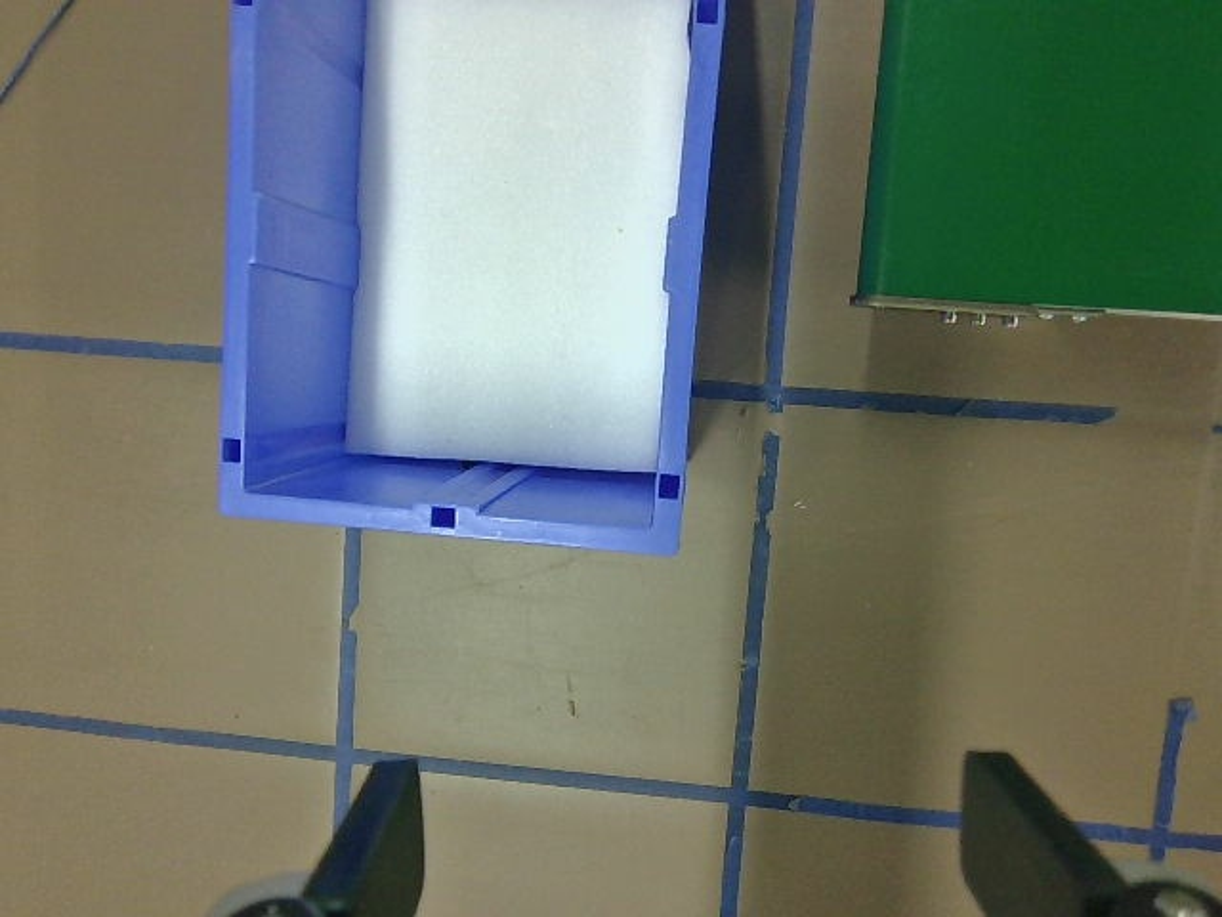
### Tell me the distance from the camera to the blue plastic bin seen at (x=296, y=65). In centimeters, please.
40.3 cm

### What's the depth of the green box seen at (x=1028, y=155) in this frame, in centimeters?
40.4 cm

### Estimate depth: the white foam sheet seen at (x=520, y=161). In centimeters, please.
46.5 cm

